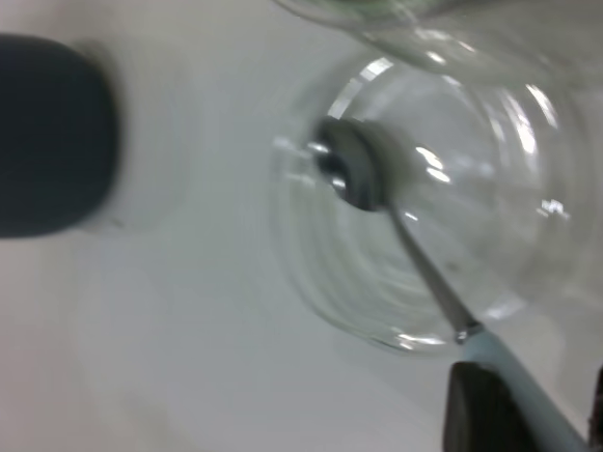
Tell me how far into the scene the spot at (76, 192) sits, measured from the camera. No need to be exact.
27 cm
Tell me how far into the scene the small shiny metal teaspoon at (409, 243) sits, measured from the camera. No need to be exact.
18 cm
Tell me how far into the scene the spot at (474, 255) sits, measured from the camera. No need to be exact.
17 cm
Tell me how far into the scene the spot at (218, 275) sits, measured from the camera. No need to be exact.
24 cm
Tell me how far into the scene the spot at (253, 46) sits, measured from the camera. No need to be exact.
22 cm
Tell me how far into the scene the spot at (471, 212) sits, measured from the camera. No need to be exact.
17 cm
